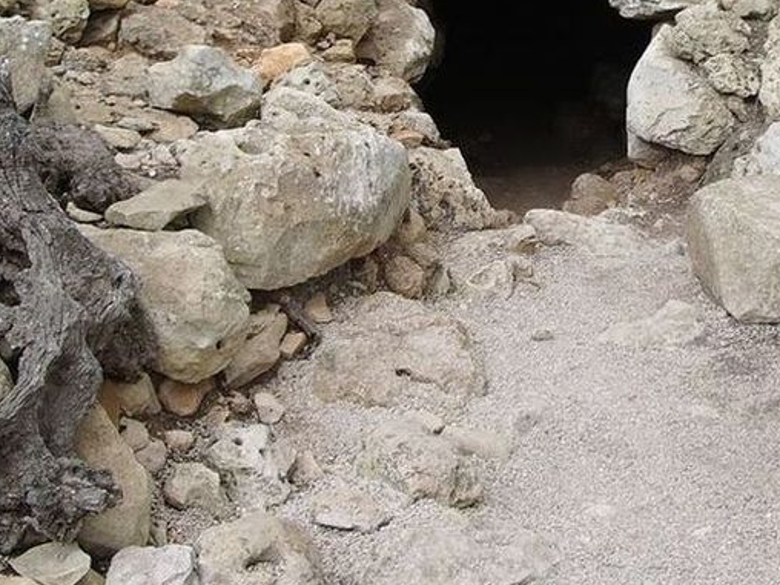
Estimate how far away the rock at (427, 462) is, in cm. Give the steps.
Edges: (365, 438), (482, 492)
Real span ≈ 30.5 cm
Apparent span = sqrt((482 - 365)^2 + (492 - 438)^2) = 129 px
Focal length ≈ 1390 px
Depth = focal length * real span / apparent span = 1390 * 30.5 / 129 = 328.6 cm
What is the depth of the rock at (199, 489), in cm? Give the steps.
Edges: (162, 491), (225, 491)
Real span ≈ 14.6 cm
Apparent span = 225 - 162 = 63 px
Depth = focal length * real span / apparent span = 1390 * 14.6 / 63 = 322.1 cm
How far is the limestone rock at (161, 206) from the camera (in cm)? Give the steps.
Edges: (115, 227), (195, 187)
Real span ≈ 29.0 cm
Apparent span = sqrt((195 - 115)^2 + (227 - 187)^2) = 89 px
Depth = focal length * real span / apparent span = 1390 * 29.0 / 89 = 452.9 cm
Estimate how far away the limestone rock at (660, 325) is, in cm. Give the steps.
Edges: (612, 346), (700, 309)
Real span ≈ 29.3 cm
Apparent span = sqrt((700 - 612)^2 + (346 - 309)^2) = 95 px
Depth = focal length * real span / apparent span = 1390 * 29.3 / 95 = 428.7 cm
